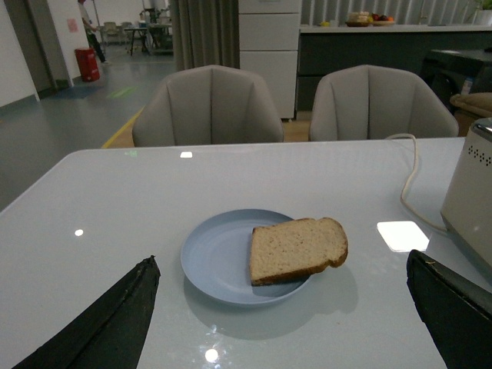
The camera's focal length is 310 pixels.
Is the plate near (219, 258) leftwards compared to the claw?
Yes.
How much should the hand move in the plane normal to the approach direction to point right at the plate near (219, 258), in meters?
Left: 0.048 meters, then down: 0.252 meters.
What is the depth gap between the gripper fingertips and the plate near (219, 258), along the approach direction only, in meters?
About 0.270 meters.
